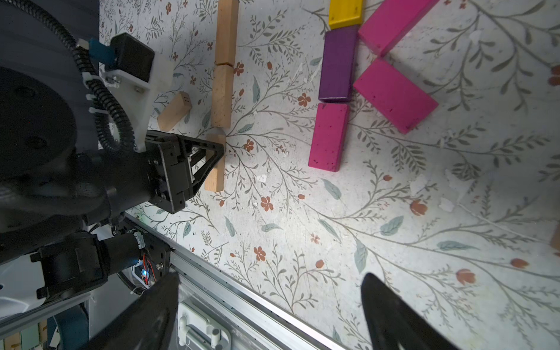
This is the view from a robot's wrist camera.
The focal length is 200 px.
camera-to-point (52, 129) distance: 11.8 centimeters
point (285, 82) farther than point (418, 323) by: 16.4 centimeters
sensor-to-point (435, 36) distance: 16.4 centimeters
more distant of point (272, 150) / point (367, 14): Point (272, 150)
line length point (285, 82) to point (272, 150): 7.6 centimeters
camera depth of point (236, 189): 27.7 centimeters
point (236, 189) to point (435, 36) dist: 24.9 centimeters
